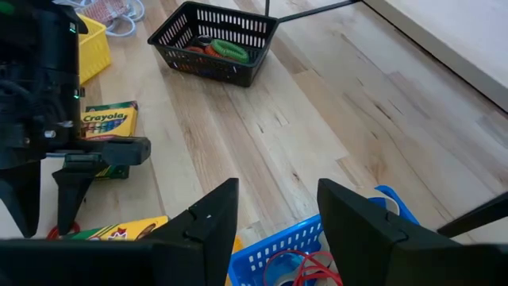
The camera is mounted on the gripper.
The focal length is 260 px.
the blue bin @ column 298, row 246 alignment move from the gripper axis (inches; use signs: + is right and down) ... [1, 4]
fingertip distance (the black bin @ column 218, row 40) (inches) ... 13
the blue bin @ column 298, row 246 depth along approach from the fingertips (inches) ... 3
